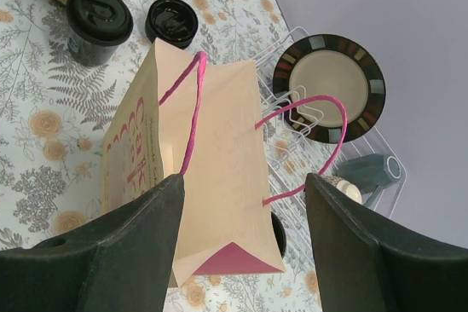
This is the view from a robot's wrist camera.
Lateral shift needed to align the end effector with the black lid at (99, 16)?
left by 7.9 in
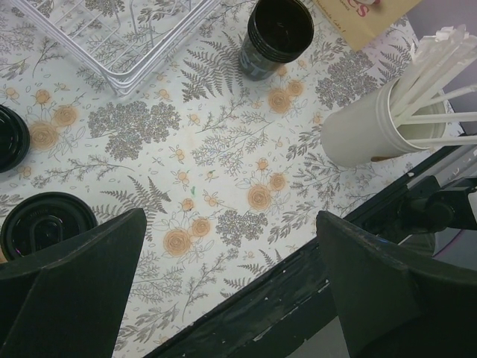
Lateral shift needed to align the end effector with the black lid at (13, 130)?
left by 10.5 in
